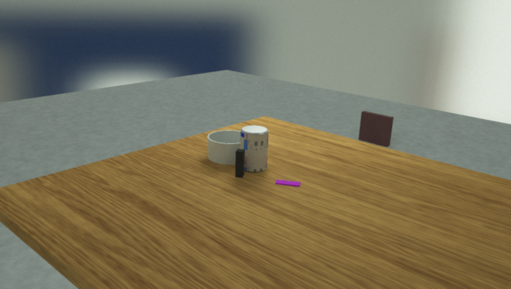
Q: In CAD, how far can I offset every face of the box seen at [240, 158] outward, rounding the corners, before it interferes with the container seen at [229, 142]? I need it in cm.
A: roughly 7 centimeters
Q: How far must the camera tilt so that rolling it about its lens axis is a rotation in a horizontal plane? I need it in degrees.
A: roughly 71 degrees
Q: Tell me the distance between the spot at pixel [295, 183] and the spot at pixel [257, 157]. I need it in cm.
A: roughly 13 centimeters
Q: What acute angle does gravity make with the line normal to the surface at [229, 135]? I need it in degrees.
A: roughly 89 degrees
